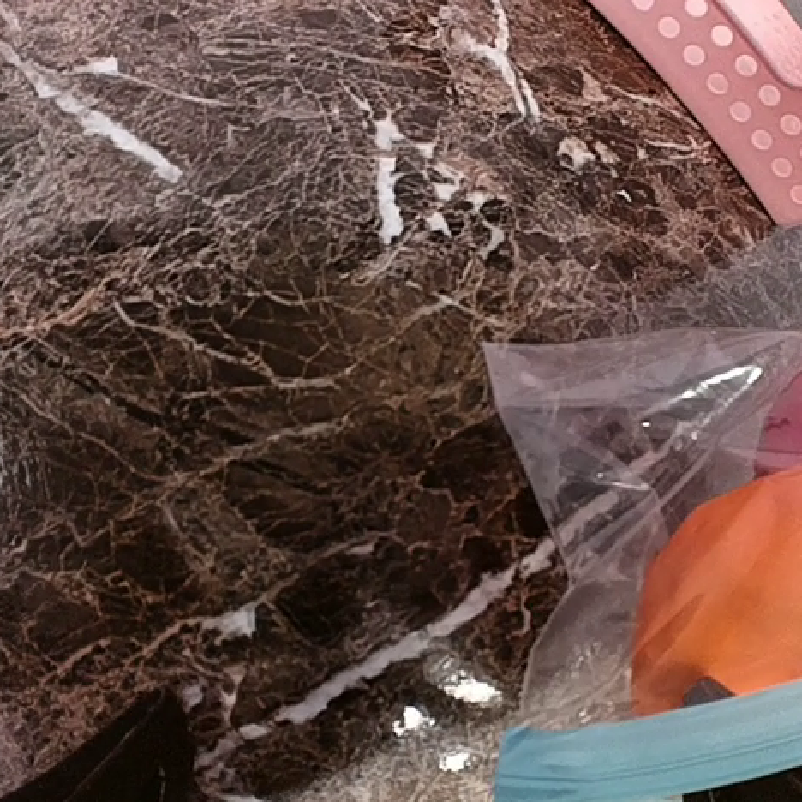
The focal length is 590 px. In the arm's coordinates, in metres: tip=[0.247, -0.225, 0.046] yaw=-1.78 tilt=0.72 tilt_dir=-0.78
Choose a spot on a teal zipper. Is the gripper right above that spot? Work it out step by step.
Teal zipper: pixel (557, 775)
Going straight down, the gripper lands at: (436, 724)
Offset right in the picture ≈ 0.005 m
Offset up in the picture ≈ -0.001 m
Picture right, in the arm's axes = (cos(yaw), sin(yaw)) = (cos(-1.78), sin(-1.78)) = (-0.208, -0.978)
Picture up, in the arm's axes = (-sin(yaw), cos(yaw)) = (0.978, -0.208)
Move = offset right × picture right + offset up × picture up = 0.005 × (-0.208, -0.978) + (-0.001) × (0.978, -0.208) = (-0.002, -0.005) m
New position = tip + move = (0.247, -0.225) + (-0.002, -0.005) = (0.245, -0.230) m
Length of the move = √((-0.002)² + (-0.005)²) = 0.005 m
Lined up (within 0.02 m)? 0.005 < 0.02, so yes
